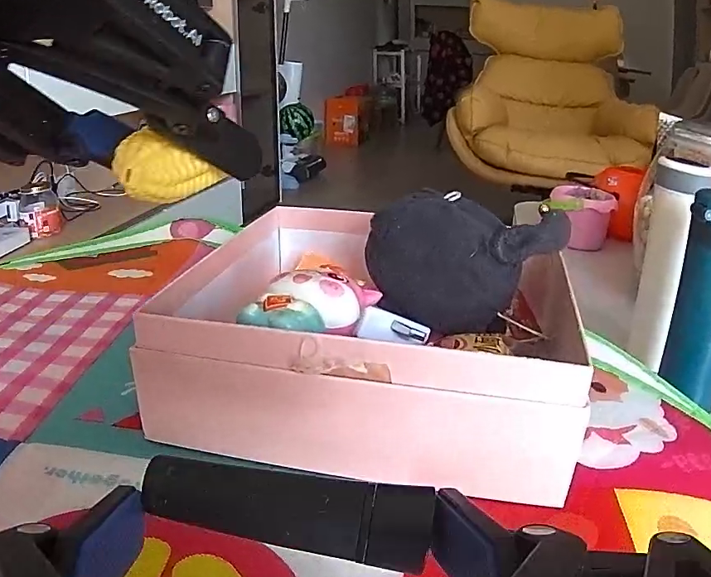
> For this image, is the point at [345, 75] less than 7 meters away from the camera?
Yes.
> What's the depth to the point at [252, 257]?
0.386 meters.
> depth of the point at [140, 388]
0.263 meters.
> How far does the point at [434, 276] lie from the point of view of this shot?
0.307 meters.
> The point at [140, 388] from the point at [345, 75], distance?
4.761 meters.
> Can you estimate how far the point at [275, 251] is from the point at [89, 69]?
0.276 meters.
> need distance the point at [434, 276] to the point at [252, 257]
0.131 meters.
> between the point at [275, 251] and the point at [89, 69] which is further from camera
The point at [275, 251].
